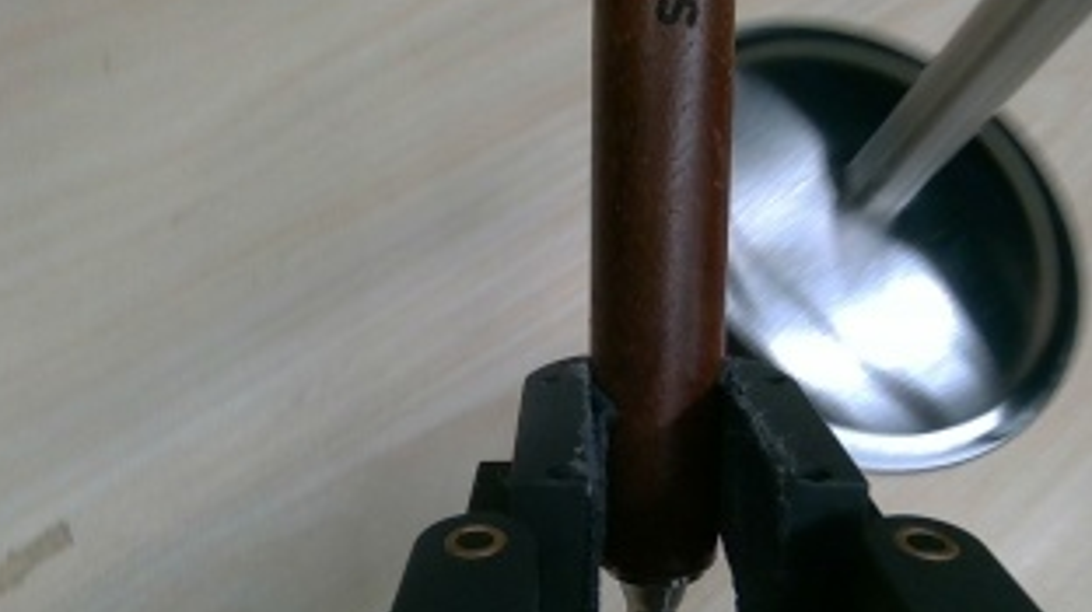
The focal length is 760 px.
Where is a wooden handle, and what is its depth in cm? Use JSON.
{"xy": [659, 253], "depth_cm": 8.7}
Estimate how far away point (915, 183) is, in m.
0.197
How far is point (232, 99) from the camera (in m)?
0.204
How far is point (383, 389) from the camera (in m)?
0.184
